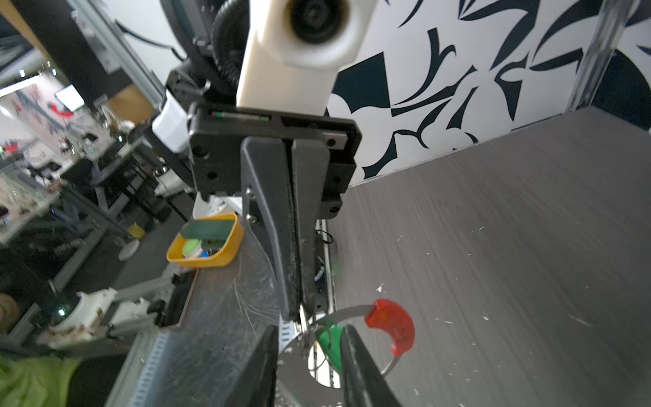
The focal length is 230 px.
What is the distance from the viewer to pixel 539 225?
442 millimetres

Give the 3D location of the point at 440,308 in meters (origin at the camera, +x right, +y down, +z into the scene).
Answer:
(0.238, 0.176, 0.416)

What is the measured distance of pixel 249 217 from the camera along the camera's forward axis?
0.137m

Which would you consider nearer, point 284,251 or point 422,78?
point 284,251

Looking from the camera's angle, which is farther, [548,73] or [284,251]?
[548,73]

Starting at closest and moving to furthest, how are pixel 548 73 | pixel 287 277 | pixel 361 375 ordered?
pixel 361 375 → pixel 287 277 → pixel 548 73

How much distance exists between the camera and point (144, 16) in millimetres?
484

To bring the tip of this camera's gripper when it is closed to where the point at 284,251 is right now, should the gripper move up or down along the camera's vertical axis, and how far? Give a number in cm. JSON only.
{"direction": "up", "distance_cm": 3.2}

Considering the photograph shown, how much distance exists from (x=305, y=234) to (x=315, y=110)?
7.2 cm

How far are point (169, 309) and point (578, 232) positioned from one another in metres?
0.950

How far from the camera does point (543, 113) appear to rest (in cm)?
64.5

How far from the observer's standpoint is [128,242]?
2.637m

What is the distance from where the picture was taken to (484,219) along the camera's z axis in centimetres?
48.9

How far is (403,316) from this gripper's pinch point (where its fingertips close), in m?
0.065

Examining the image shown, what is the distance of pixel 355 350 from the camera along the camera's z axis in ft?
0.268

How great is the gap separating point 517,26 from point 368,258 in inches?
23.51

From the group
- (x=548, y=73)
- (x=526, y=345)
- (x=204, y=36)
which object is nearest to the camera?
(x=204, y=36)

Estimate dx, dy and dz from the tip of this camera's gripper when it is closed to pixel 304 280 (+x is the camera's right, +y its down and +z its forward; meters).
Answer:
(-0.002, -0.021, 0.003)

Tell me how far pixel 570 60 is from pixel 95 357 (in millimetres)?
1519

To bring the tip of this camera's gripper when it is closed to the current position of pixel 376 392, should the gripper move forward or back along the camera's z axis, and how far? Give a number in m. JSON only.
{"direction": "back", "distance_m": 0.032}

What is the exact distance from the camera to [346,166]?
152 millimetres

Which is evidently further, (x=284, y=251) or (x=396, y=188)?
(x=396, y=188)

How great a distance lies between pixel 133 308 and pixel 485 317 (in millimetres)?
914

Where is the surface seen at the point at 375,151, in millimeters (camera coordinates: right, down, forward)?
(204, -161, 717)

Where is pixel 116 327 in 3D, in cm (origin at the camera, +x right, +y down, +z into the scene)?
(-57.3, 33.8, 67.4)

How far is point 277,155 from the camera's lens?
0.365 ft

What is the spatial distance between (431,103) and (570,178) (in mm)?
332
